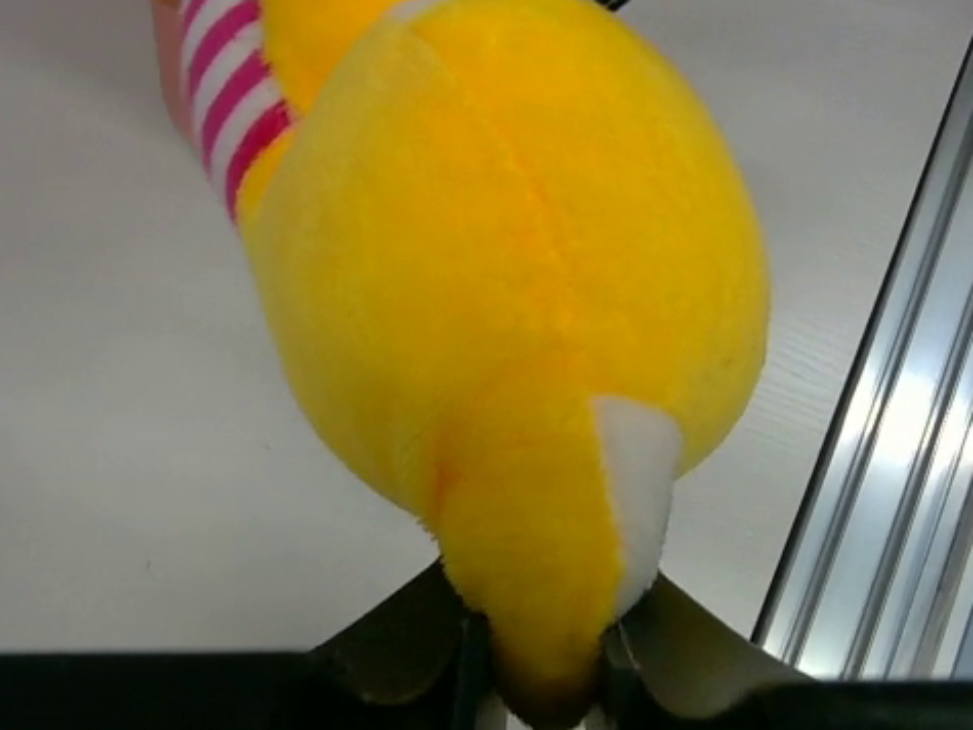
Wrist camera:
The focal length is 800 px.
* **end effector tip to the yellow toy distance:** 7.2 cm
